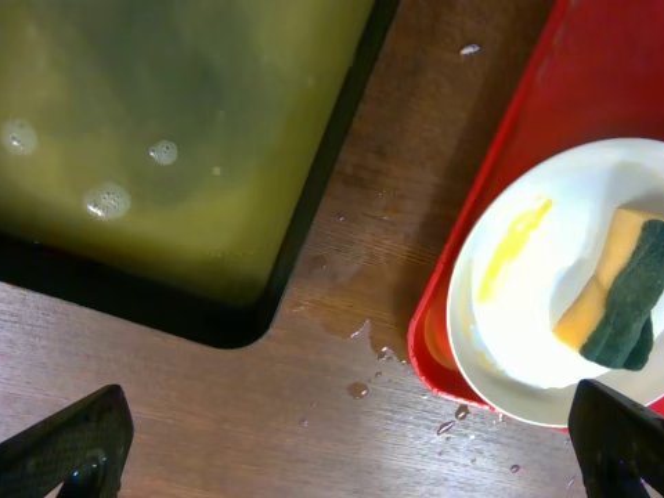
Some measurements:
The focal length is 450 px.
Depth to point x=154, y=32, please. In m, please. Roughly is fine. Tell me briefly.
Close to 0.23 m.

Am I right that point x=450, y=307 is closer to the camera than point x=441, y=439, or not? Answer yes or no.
yes

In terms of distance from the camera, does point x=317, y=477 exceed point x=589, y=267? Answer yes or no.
yes

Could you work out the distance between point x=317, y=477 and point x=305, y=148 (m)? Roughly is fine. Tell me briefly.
0.23 m or so.

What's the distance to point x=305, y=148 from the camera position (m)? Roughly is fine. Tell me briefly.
Approximately 0.25 m.

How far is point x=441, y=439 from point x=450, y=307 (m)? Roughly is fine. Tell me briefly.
Just about 0.11 m.

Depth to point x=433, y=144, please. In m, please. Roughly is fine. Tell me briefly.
Somewhere near 0.25 m.

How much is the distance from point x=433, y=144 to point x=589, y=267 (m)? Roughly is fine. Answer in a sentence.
It comes to 0.13 m.

